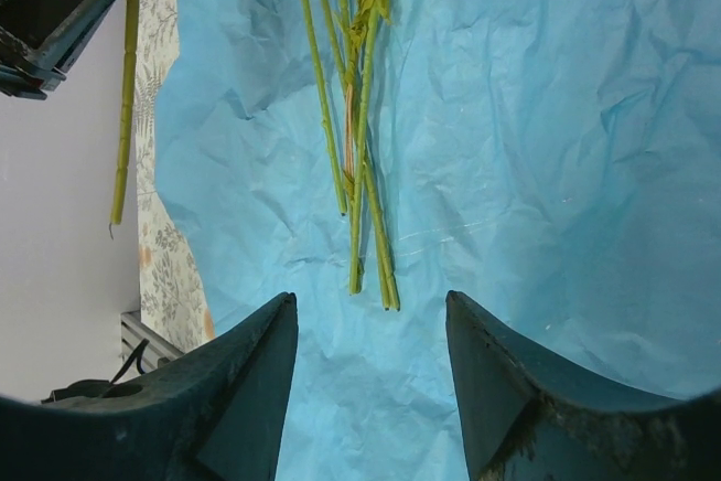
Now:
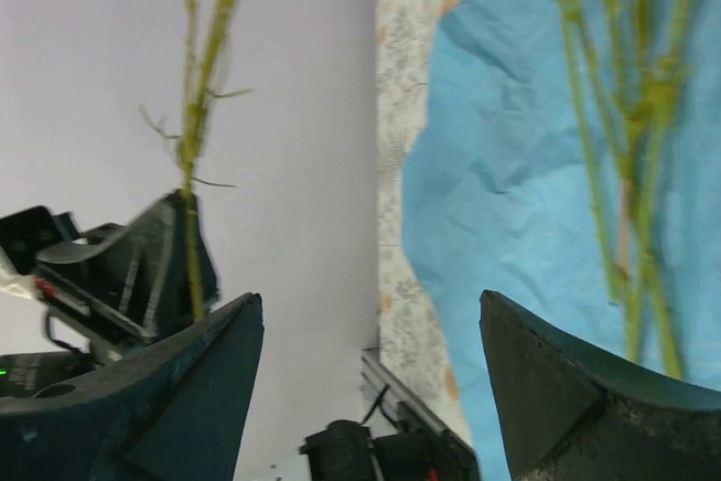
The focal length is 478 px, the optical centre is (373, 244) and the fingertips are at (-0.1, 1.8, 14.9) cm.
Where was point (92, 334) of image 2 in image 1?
out of view
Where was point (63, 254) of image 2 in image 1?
out of view
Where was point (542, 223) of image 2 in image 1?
[286, 147]
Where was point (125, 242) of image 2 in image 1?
out of view
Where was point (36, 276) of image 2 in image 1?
out of view
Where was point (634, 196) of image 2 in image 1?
[354, 108]
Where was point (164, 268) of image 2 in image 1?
out of view
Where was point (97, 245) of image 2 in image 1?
out of view
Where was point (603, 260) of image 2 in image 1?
[334, 174]
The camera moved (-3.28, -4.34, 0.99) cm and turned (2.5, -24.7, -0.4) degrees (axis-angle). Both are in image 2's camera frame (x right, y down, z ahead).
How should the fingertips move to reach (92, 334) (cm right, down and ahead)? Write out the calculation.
In image 1: out of view, so can't triangulate
Estimated depth ~ 28.8 cm
Right of the camera ~ -17.2 cm
Down from the camera ~ 5.5 cm
From the fingertips = (right, down, depth) - fingertips = (-17.2, 5.5, 28.8) - (-0.1, 1.8, 14.9) = (-17.1, 3.7, 13.9) cm
Between the fingers? no
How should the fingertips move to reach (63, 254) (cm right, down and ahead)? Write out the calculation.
In image 1: out of view, so can't triangulate
Estimated depth ~ 29.4 cm
Right of the camera ~ -19.3 cm
Down from the camera ~ 0.6 cm
From the fingertips = (right, down, depth) - fingertips = (-19.3, 0.6, 29.4) - (-0.1, 1.8, 14.9) = (-19.2, -1.2, 14.5) cm
Between the fingers? no
